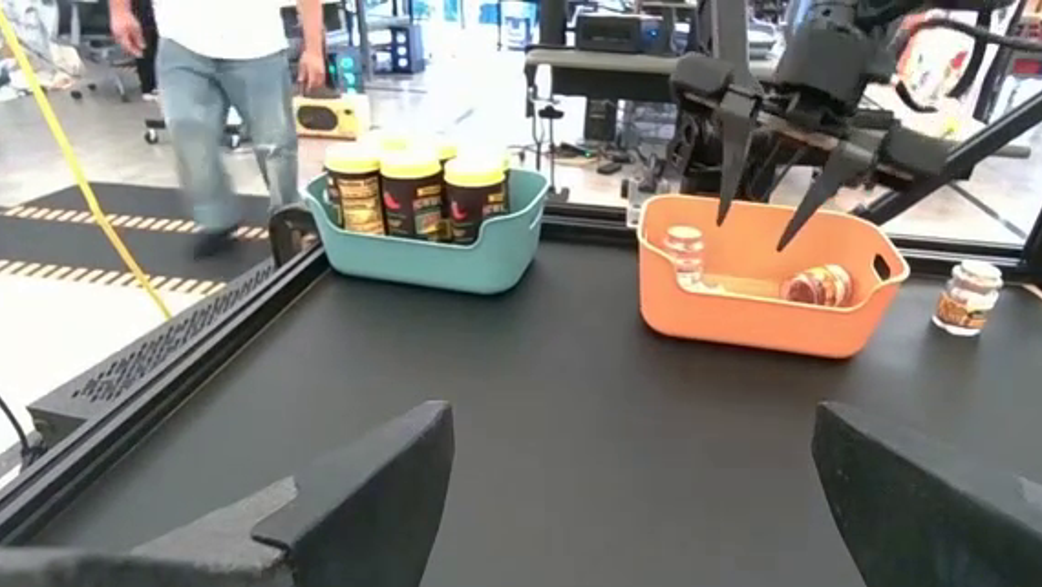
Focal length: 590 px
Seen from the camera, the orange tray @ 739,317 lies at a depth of 0.463 m.
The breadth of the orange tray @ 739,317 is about 0.189 m.
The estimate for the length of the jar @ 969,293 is 0.067 m.
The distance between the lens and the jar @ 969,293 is 0.505 m.
